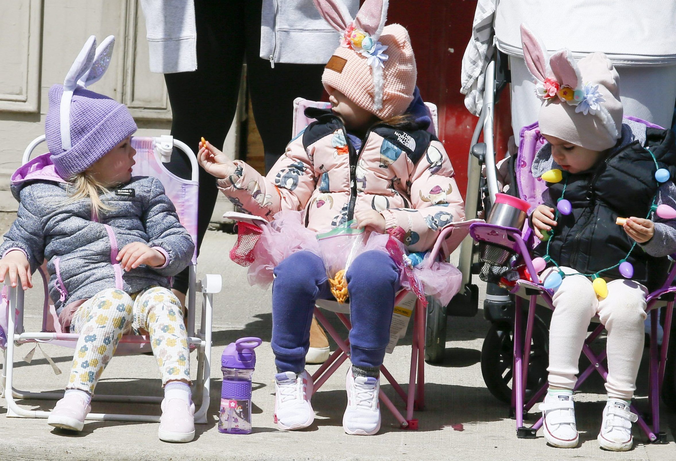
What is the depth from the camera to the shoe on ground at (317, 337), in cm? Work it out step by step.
Edge pixels: (314, 316), (306, 363)
Actual size across the line of sight ≈ 20.7 cm
Size in the image = √((314 − 306)² + (363 − 316)²) = 48 px
Focal length ≈ 1760 px
Depth = focal length × actual size / size in the image = 1760 × 20.7 / 48 = 759.0 cm
